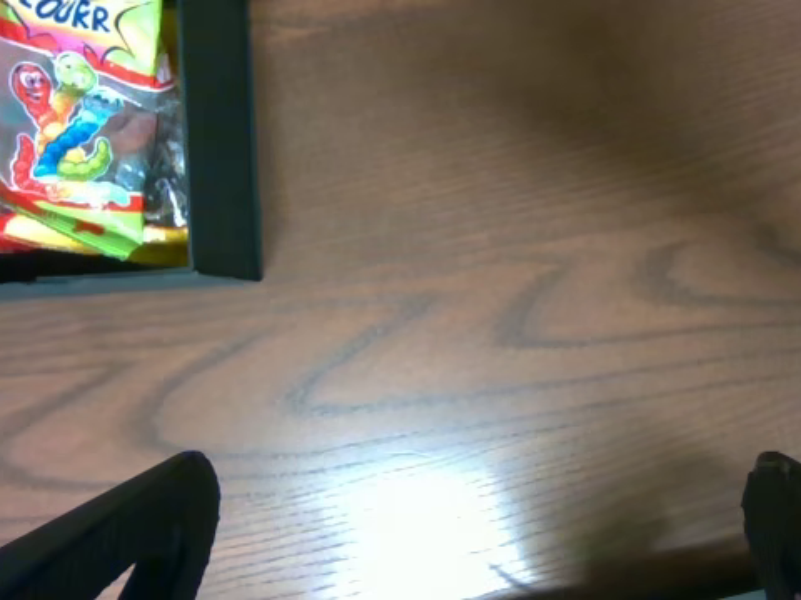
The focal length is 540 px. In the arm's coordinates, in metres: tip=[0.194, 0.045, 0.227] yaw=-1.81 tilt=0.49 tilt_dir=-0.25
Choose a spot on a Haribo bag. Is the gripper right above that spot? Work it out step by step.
Haribo bag: at (62, 85)
Spot straight below the gripper: (479, 379)
Gap right in the image ≈ -0.196 m
Gap up in the image ≈ 0.143 m
Image right, in the arm's axes = (cos(yaw), sin(yaw)) = (cos(-1.81), sin(-1.81)) = (-0.237, -0.972)
Image up, in the arm's axes = (-sin(yaw), cos(yaw)) = (0.972, -0.237)
Move = gap right * image right + gap up * image up = -0.196 * (-0.237, -0.972) + 0.143 * (0.972, -0.237) = (0.185, 0.157) m
Goal = tip + move = (0.194, 0.045) + (0.185, 0.157) = (0.379, 0.202) m
Distance to move = sqrt(0.185^2 + 0.157^2) = 0.243 m
Lined up (within 0.02 m)? 0.243 >= 0.02, so no
